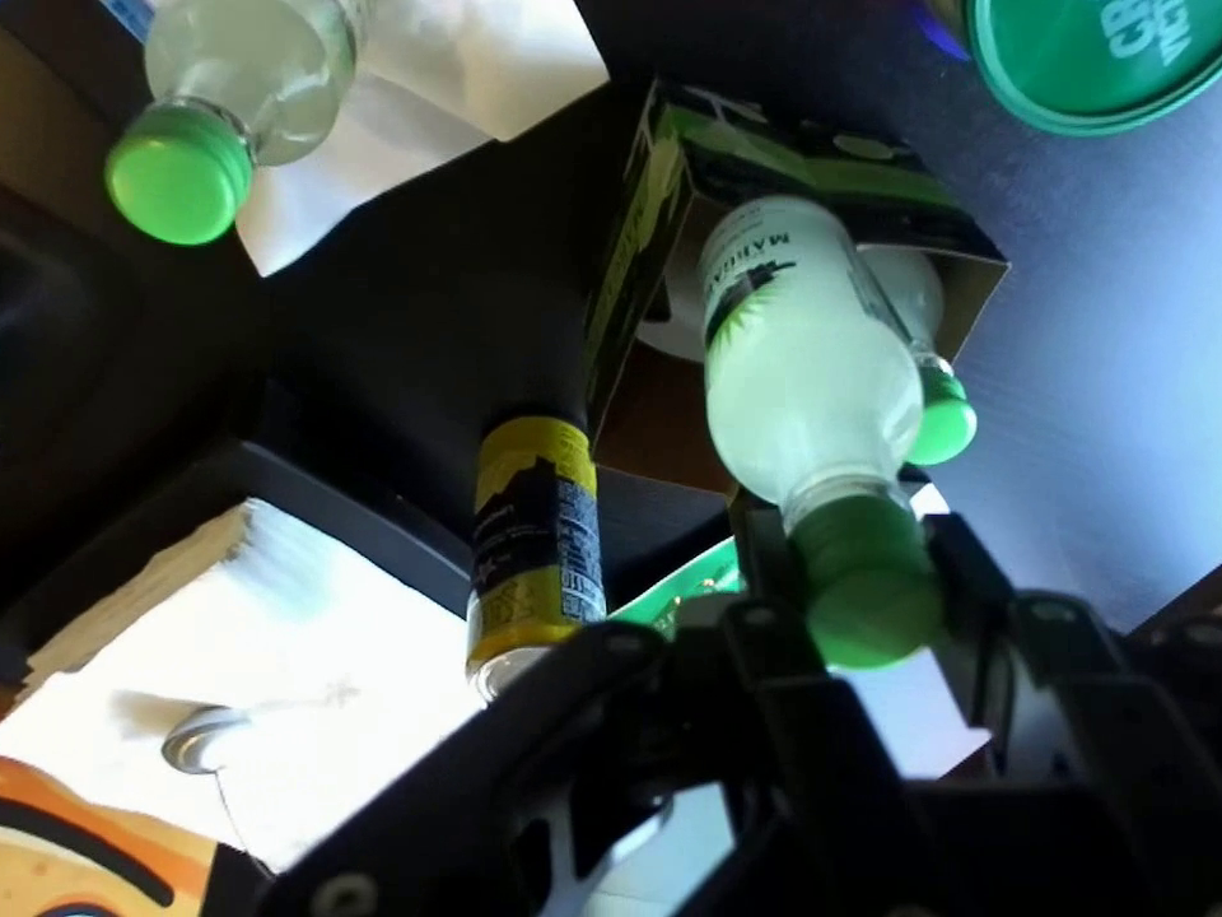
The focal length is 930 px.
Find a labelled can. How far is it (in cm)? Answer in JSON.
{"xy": [539, 577], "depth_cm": 37.2}
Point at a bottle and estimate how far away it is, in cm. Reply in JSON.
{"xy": [251, 59], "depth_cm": 23.6}
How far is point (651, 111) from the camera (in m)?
0.35
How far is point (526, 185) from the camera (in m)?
0.39
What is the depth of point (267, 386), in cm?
42.5
